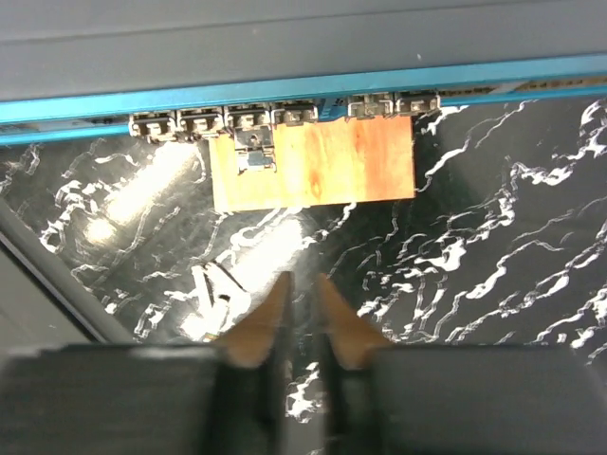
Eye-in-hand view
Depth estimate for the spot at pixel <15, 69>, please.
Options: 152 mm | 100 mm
100 mm

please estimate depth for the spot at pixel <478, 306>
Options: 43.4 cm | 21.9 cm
43.4 cm

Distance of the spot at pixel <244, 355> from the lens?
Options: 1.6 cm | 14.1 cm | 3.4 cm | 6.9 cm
6.9 cm

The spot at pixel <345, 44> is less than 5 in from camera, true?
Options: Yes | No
Yes

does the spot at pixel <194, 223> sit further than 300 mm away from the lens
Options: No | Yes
Yes

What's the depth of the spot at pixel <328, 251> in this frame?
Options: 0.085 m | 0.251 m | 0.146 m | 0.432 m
0.432 m

